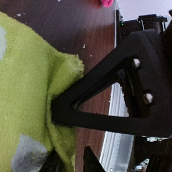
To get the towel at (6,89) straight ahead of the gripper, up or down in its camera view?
Shift up, then it points at the towel at (6,89).
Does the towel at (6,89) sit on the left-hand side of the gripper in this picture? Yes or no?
Yes.
